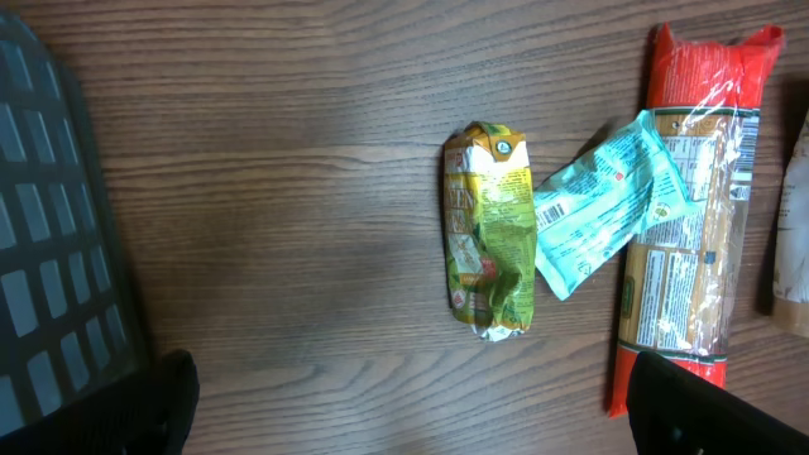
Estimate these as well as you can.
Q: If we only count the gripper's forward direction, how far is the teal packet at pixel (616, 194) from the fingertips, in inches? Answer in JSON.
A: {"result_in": 8.0}
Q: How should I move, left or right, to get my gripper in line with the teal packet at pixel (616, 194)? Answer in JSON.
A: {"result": "right"}
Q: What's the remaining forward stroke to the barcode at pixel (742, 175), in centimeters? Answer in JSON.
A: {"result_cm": 20.9}
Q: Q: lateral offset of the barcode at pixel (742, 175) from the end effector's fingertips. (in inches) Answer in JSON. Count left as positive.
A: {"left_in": -9.5}
